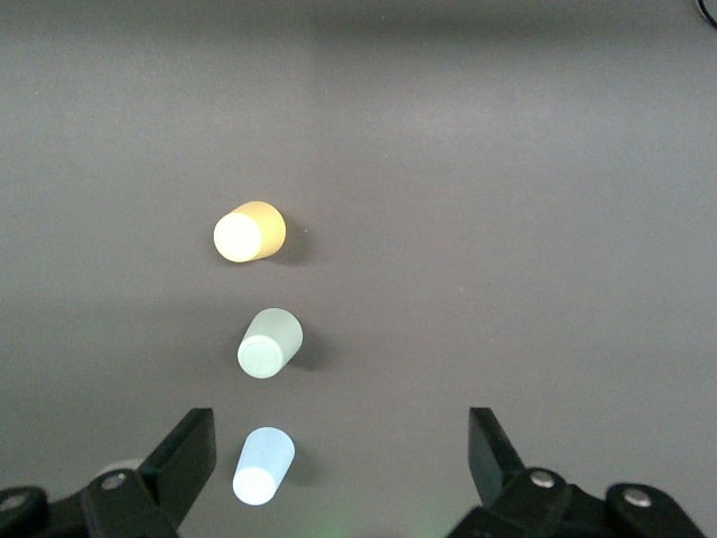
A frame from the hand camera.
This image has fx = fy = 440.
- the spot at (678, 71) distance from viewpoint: 520 mm
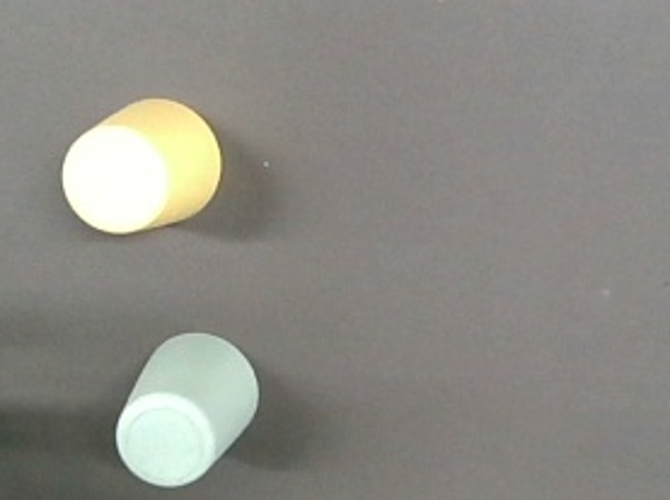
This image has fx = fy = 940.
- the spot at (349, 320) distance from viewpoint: 587 mm
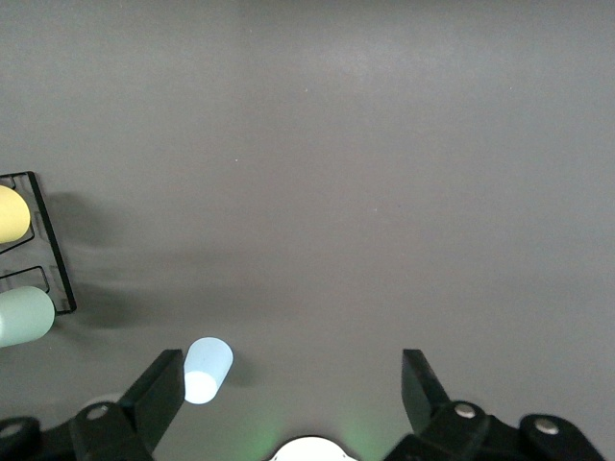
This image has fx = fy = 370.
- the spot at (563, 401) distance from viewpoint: 679 mm
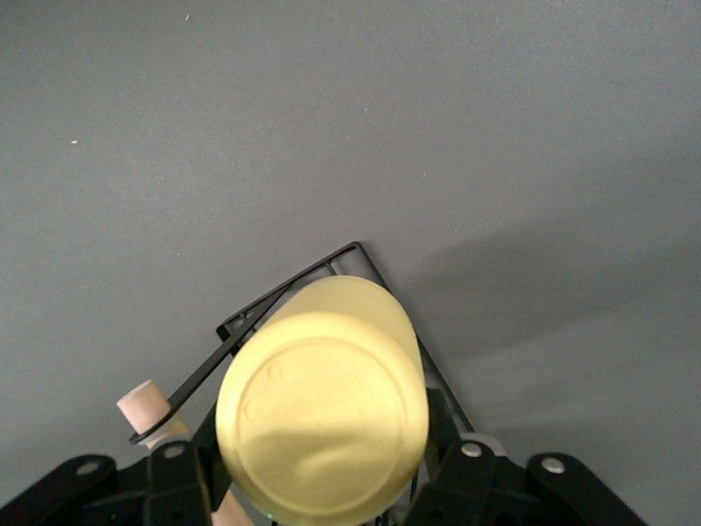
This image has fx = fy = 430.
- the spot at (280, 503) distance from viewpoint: 112 mm
